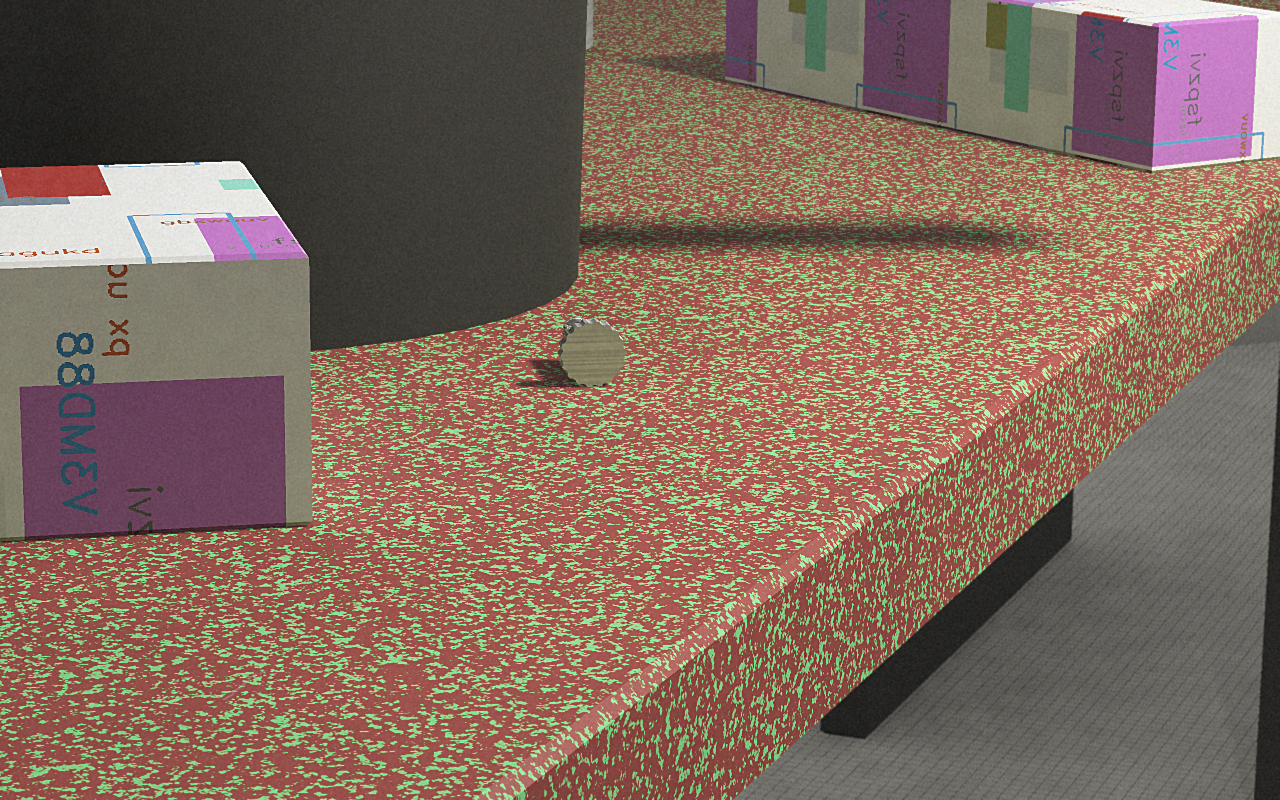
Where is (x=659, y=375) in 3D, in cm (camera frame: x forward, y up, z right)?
(59.6, 0.4, 0.4)

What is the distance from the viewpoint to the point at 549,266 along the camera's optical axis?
0.655m

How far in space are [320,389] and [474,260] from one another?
0.060m

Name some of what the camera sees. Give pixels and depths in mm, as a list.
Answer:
- bolt (591, 351): 584 mm

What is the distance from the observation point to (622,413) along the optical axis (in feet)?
1.861

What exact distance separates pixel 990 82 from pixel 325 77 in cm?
30.4

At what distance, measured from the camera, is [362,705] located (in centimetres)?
41.5

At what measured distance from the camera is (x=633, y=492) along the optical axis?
20.34 inches

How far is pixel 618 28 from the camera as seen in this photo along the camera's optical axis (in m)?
1.086

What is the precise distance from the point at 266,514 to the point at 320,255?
123mm

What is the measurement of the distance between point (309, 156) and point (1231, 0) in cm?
65.0

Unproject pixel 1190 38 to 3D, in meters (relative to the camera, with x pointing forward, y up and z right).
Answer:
(0.813, 0.090, 0.137)

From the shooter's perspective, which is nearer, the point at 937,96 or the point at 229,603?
the point at 229,603

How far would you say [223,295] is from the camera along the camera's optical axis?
1.588 ft

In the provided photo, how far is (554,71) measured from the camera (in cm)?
64.5

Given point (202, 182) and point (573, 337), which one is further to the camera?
point (573, 337)

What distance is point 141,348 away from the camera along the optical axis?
48.3 centimetres

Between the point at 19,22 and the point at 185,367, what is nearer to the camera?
the point at 185,367
